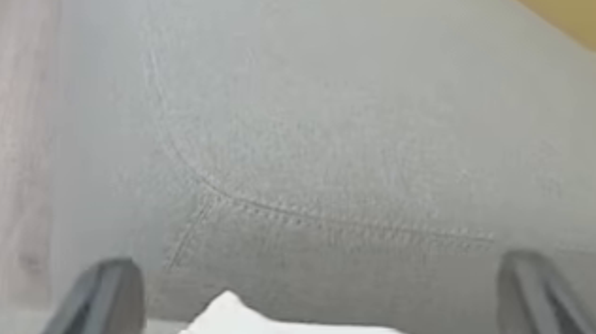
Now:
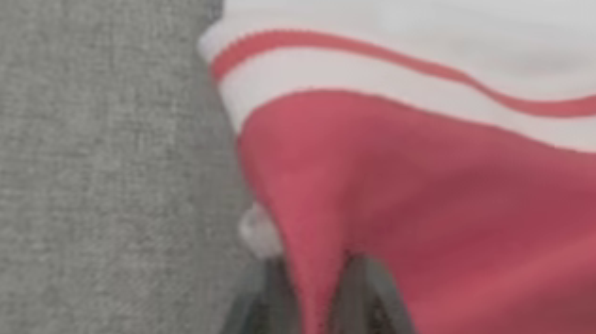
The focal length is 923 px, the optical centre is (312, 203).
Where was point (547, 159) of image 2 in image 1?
out of view
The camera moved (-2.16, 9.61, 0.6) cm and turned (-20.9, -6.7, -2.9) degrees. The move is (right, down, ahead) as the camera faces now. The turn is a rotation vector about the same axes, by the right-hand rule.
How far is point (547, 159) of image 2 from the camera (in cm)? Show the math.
Same point in image 1: out of view, so can't triangulate
Depth by eye ~ 12.4 cm
